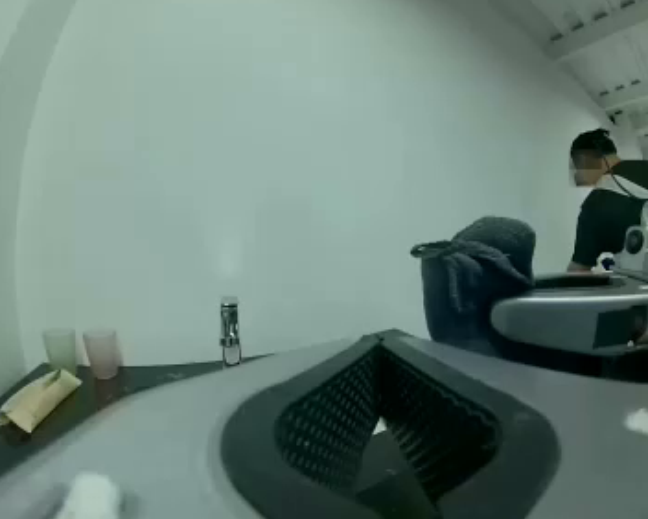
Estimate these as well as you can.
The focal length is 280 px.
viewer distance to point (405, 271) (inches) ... 36.8
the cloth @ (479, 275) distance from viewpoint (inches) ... 5.2
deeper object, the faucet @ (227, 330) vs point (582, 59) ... point (582, 59)
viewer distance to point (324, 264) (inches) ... 32.3
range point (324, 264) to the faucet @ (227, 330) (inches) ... 12.7
